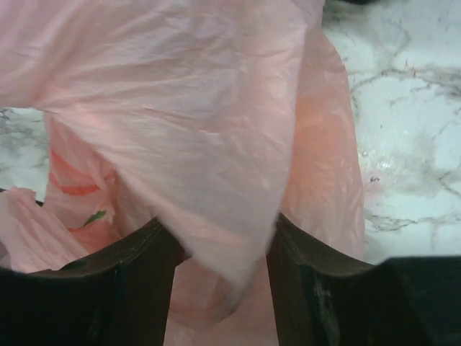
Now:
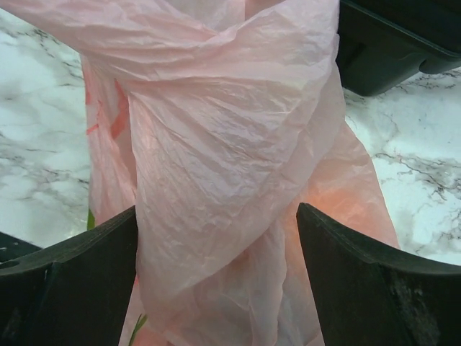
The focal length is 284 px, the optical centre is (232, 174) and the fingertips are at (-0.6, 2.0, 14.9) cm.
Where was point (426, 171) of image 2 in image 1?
[450, 83]
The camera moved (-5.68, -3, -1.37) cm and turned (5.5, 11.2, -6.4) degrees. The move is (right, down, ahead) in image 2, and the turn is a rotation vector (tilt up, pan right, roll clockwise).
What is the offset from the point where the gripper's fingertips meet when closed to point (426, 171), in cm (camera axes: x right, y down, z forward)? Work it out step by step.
Match in image 1: (450, 83)
Lens distortion: small
With the camera's turn undone = (450, 83) rotated by (-5.5, -11.2, 6.4) degrees = (375, 139)
Parallax in x = 375 - 426 = -51 px
Pixels from centre = 375 - 232 = 143 px
Depth = (focal length · move right - pixels from centre · move ahead) / parallax = (284 · (-5.68) - 143 · (-1.37)) / (-51) = (-1613.12 - (-195.91)) / (-51) = -1417.21 / (-51) = 27.8 cm
Right of the camera ≈ 19.3 cm
Down from the camera ≈ -0.3 cm
Offset = (right, down, depth) - fingertips = (19.3, -0.3, 27.8) - (-0.6, 2.0, 14.9) = (19.9, -2.3, 12.9) cm
Between the fingers? no
